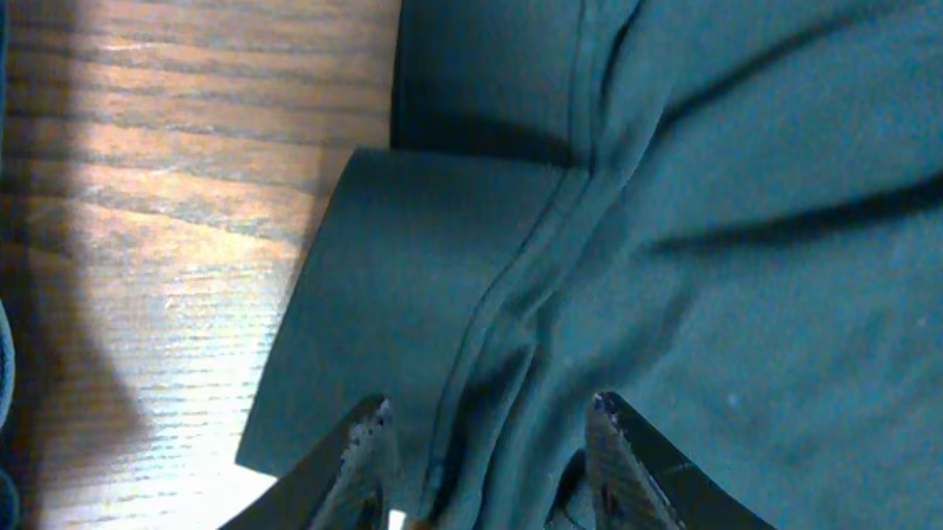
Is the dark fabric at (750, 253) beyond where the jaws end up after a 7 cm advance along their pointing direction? Yes
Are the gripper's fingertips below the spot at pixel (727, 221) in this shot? Yes
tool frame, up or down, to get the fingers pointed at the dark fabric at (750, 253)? Down
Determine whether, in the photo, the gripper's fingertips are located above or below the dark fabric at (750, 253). Below
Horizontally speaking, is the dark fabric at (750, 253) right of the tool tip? Yes
